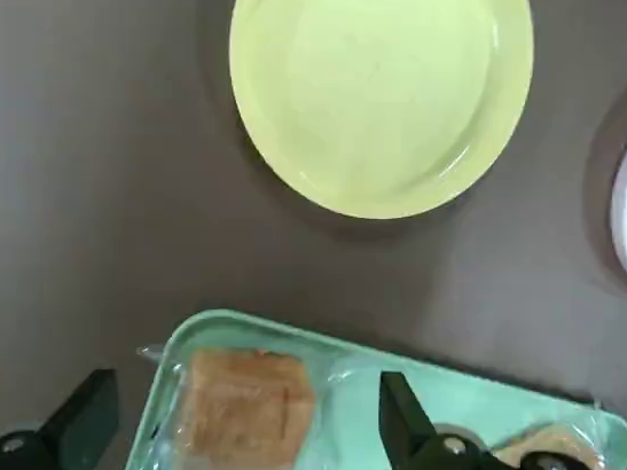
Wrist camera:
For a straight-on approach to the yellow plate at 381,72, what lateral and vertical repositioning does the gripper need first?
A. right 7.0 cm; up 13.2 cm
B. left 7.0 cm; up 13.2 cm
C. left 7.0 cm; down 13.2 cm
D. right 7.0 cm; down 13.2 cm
A
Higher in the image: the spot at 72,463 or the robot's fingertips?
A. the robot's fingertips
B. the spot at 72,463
A
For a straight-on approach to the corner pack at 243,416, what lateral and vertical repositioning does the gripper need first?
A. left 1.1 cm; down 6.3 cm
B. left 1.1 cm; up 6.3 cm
A
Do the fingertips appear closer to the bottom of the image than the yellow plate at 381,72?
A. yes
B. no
A
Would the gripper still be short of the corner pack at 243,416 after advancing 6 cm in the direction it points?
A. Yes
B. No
A
